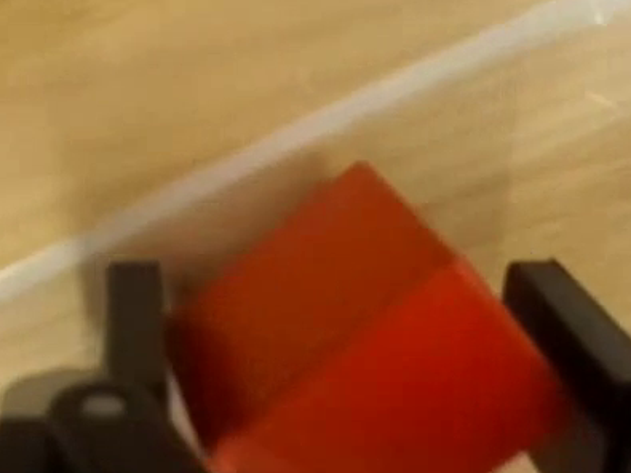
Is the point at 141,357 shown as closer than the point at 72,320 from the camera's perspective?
Yes

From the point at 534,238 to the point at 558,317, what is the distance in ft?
0.088

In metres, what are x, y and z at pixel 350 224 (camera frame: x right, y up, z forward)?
(0.004, 0.001, 0.153)

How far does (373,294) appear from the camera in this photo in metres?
0.140

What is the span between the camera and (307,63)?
0.158 metres

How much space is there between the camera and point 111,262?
0.161 m

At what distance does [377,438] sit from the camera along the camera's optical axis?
14.0 cm

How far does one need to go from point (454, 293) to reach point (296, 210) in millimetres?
33

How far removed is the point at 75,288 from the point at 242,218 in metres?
0.025

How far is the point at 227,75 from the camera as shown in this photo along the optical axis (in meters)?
0.156

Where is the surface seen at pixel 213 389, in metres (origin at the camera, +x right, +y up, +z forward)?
(-0.013, -0.019, 0.147)

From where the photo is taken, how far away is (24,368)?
0.535ft

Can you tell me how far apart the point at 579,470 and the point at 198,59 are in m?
0.070

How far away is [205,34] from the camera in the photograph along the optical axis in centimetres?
15.3

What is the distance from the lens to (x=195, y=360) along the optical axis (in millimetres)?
152

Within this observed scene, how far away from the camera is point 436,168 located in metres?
0.170

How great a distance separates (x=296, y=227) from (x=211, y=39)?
0.028 m

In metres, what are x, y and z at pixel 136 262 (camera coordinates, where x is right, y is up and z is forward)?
(-0.025, -0.004, 0.159)

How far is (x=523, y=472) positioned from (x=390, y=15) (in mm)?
81
